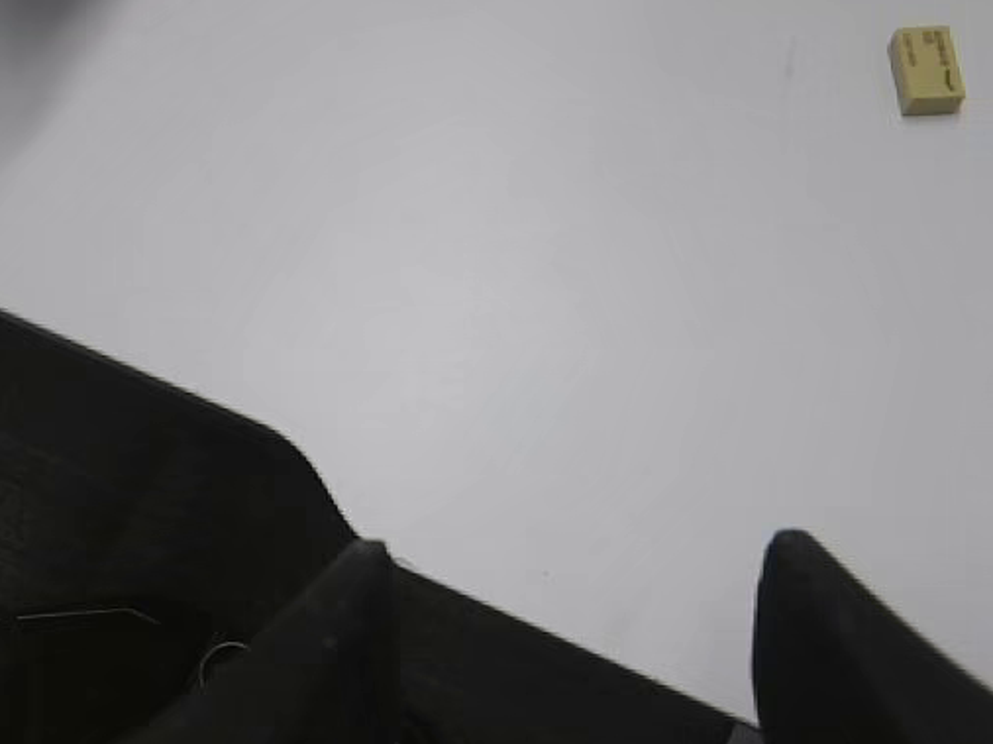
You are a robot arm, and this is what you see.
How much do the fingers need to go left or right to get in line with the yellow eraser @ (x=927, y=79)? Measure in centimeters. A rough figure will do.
Right by 13 centimeters
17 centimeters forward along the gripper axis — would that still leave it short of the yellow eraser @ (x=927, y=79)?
Yes
